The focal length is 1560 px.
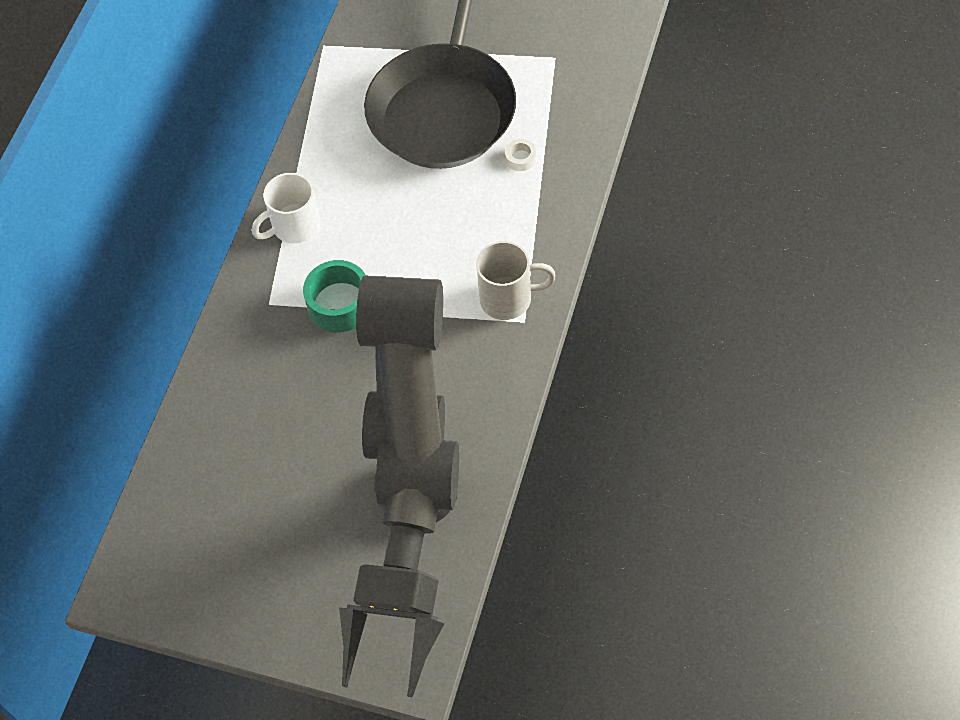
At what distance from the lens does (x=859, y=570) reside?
2978 mm

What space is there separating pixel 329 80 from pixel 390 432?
824 millimetres

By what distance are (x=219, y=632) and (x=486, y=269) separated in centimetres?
64.6

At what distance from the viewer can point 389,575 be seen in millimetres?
1910

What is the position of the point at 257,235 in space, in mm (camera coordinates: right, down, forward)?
(-334, -187, 2341)

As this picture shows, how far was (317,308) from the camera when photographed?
2.262m

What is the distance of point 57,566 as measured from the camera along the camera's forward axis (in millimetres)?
2752

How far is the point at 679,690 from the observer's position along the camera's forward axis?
9.450ft

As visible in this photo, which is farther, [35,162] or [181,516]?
[35,162]

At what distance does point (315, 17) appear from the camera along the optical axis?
3.424 m

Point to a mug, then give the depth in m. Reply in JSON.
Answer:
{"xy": [289, 209], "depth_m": 2.406}

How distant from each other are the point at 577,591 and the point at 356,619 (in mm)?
1110

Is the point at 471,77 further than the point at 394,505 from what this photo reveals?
Yes

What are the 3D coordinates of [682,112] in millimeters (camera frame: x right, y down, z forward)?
(461, -563, 3547)

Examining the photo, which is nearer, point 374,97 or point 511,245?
point 511,245

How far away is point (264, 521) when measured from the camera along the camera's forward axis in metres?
2.152

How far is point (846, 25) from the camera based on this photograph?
11.970ft

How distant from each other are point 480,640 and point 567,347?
26.04 inches
